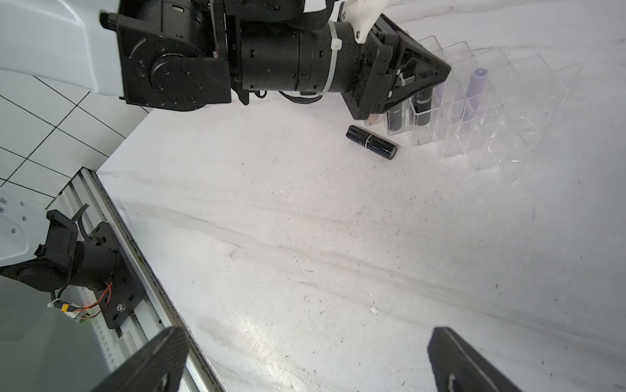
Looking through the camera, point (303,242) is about 35.7 cm away.
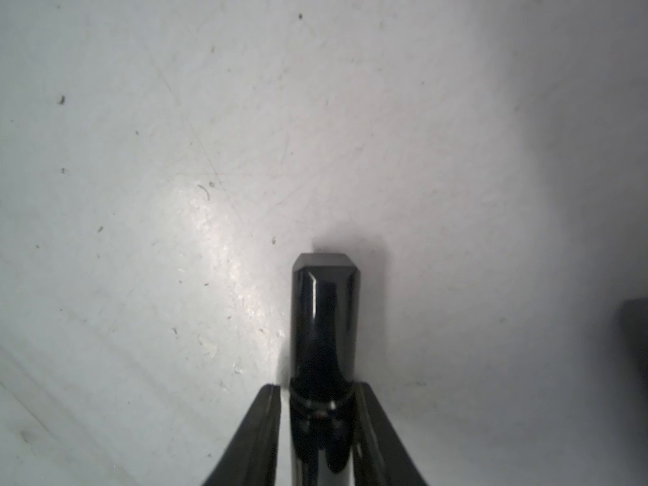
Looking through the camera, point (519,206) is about 7.8 cm away.
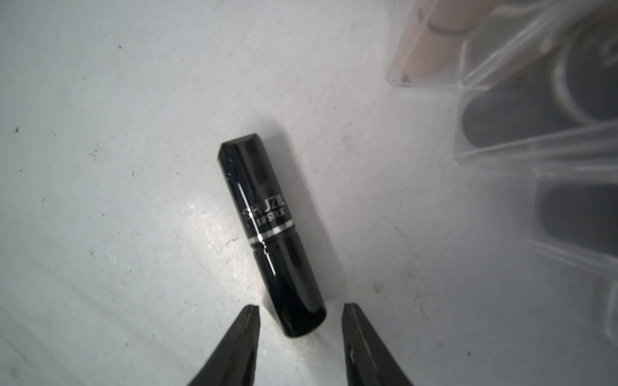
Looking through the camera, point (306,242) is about 9.8 cm away.
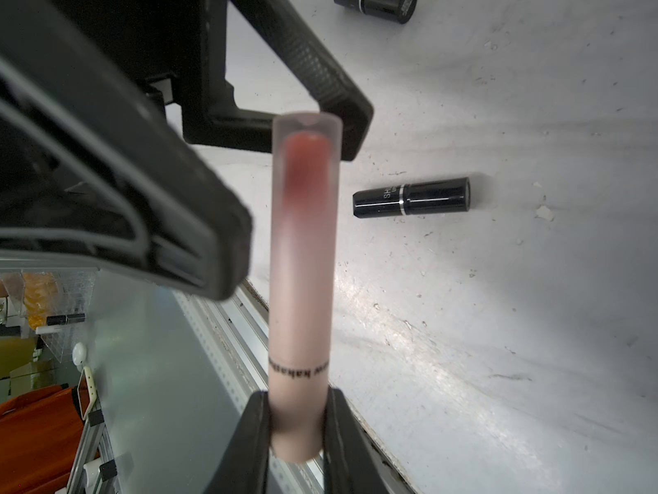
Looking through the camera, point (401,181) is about 21.5 cm away.
